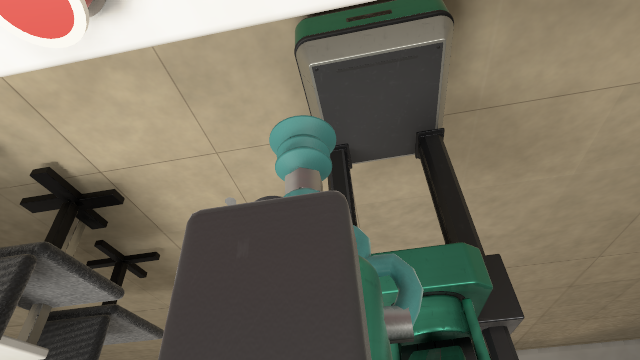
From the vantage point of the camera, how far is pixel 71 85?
4.525ft

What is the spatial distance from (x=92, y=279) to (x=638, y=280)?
4.266m

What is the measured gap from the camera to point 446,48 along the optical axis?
3.491 feet

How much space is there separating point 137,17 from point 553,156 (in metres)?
2.012

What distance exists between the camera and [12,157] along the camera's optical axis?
1.665m

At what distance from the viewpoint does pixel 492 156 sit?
182.6 centimetres

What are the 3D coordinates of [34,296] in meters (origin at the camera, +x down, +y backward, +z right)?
(0.526, -1.631, -1.290)

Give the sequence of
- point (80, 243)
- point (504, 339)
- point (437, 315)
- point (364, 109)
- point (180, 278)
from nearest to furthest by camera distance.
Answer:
point (180, 278) < point (437, 315) < point (504, 339) < point (364, 109) < point (80, 243)

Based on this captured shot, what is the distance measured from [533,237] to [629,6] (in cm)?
168.7

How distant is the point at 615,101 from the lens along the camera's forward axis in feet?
5.175

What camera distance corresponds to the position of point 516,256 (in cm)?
275.7

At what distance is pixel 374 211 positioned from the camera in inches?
85.43

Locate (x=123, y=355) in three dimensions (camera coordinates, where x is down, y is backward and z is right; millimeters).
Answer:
(2144, -4409, -2400)

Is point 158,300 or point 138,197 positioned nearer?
point 138,197

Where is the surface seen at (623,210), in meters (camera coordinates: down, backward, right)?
(0.195, -2.302, 1.936)

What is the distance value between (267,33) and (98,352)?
1672 millimetres

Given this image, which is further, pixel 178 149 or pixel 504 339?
pixel 178 149

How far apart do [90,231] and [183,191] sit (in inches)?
29.80

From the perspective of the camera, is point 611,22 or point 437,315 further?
point 611,22

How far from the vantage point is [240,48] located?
1293 millimetres

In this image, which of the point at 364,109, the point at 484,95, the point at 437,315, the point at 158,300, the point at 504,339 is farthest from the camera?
the point at 158,300

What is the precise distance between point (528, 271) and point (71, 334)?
3.198 m

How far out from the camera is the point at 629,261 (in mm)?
2935
